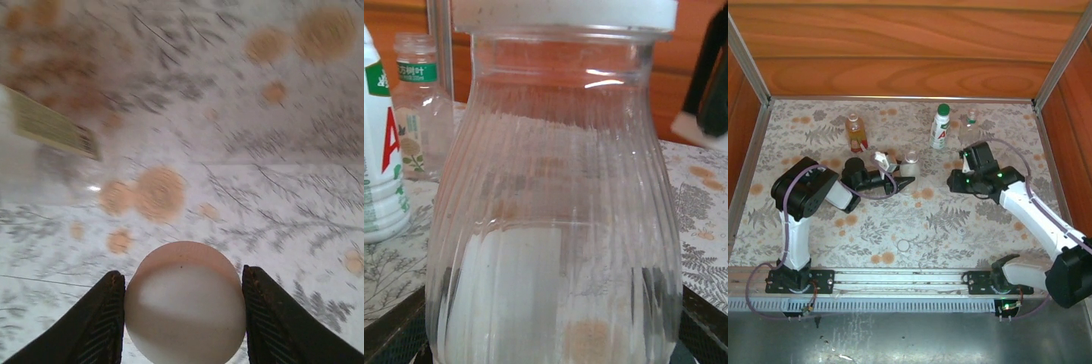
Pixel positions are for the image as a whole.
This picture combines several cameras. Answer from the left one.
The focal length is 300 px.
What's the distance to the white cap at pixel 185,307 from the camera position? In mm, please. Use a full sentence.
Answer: The z-distance from the camera to the white cap at pixel 185,307 is 86 mm.
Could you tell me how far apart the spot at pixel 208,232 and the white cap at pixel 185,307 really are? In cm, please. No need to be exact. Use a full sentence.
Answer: The white cap at pixel 185,307 lies at a distance from the spot at pixel 208,232 of about 15 cm.
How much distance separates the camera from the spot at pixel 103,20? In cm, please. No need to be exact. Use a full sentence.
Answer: The spot at pixel 103,20 has a depth from the camera of 27 cm.
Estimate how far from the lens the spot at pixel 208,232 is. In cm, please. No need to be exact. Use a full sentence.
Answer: The spot at pixel 208,232 appears at a camera distance of 23 cm.
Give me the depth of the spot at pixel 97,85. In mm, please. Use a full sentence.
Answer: The z-distance from the camera to the spot at pixel 97,85 is 269 mm.
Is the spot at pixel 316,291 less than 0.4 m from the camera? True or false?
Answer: True
